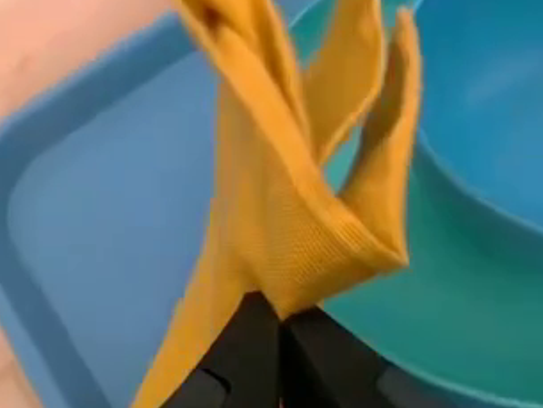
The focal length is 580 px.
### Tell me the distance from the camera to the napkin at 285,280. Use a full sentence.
The distance between the lens and the napkin at 285,280 is 3.6 inches.

